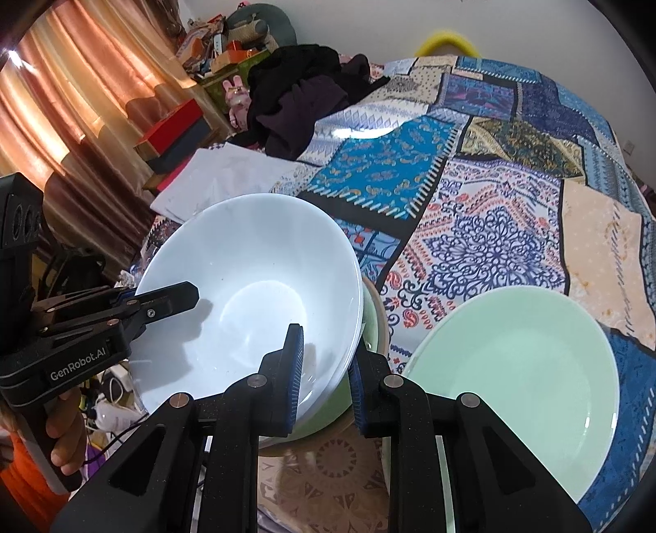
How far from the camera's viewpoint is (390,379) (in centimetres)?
7.6

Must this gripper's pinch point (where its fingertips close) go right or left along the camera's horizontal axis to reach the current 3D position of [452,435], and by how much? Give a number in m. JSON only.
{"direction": "right", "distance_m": 0.040}

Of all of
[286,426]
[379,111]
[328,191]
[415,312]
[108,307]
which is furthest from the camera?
[379,111]

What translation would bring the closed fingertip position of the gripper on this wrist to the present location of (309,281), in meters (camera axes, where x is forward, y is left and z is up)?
(0.019, 0.008, 0.031)

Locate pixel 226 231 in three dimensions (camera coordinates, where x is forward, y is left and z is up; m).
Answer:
(0.161, 0.064, 0.028)

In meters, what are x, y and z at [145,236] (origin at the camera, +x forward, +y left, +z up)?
(1.381, 1.166, 0.241)

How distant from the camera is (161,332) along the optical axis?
139mm

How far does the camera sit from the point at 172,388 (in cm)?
12.2

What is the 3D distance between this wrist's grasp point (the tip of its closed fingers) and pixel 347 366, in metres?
0.041

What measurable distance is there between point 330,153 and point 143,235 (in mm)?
1499

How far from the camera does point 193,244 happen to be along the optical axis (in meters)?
0.158

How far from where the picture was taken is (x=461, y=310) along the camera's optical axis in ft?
0.488

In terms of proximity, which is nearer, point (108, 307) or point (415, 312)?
point (108, 307)

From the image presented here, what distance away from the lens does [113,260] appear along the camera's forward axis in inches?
49.11

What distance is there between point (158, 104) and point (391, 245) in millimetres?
1669

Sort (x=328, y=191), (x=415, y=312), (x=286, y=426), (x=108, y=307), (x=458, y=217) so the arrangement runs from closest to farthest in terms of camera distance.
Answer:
(x=286, y=426), (x=108, y=307), (x=415, y=312), (x=458, y=217), (x=328, y=191)

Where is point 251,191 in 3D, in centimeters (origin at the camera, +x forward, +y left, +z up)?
(55.1, 16.0, 18.8)

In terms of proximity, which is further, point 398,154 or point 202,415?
point 398,154

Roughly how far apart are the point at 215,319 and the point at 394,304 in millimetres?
141

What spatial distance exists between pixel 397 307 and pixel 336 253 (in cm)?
10.3

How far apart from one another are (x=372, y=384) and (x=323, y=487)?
12.6 cm

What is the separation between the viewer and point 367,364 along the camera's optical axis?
0.287 ft

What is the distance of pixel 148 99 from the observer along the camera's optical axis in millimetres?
979

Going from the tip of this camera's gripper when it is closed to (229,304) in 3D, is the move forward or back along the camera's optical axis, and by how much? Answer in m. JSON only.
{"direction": "forward", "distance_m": 0.041}

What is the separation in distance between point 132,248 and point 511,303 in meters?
1.852

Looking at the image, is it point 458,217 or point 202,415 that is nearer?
point 202,415

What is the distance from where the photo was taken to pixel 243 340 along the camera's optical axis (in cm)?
15.5
